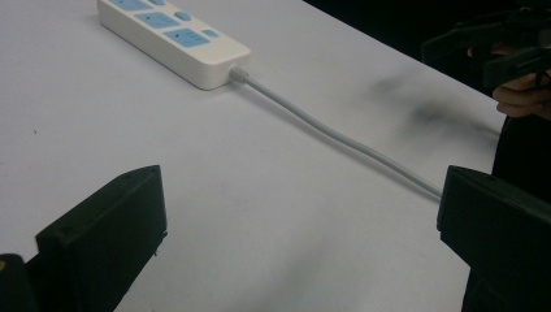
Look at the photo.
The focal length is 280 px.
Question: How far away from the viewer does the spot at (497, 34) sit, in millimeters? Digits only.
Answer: 302

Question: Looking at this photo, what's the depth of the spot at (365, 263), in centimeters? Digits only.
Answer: 18.4

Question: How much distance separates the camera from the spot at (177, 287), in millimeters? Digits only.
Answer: 143

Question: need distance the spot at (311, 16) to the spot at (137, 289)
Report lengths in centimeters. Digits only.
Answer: 54.8

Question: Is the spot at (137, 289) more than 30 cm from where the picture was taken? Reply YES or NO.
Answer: NO

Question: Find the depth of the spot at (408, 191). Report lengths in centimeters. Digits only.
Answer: 24.8

